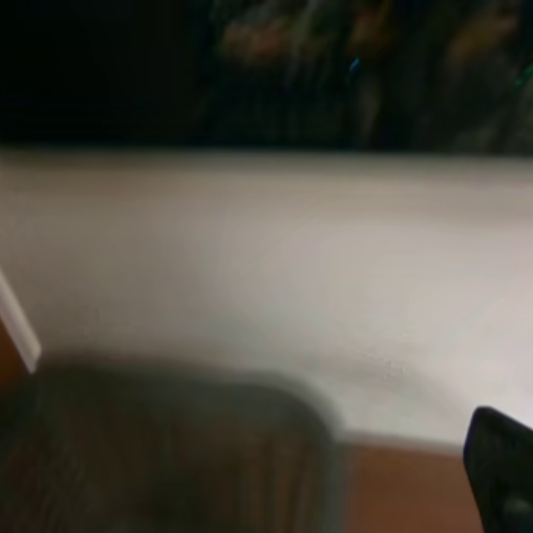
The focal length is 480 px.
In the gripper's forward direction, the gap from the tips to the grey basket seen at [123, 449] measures 27.2 centimeters.
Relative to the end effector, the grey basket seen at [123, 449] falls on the left.
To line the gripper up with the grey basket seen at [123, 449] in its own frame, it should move 10.7 centimeters left and 29.4 centimeters down.
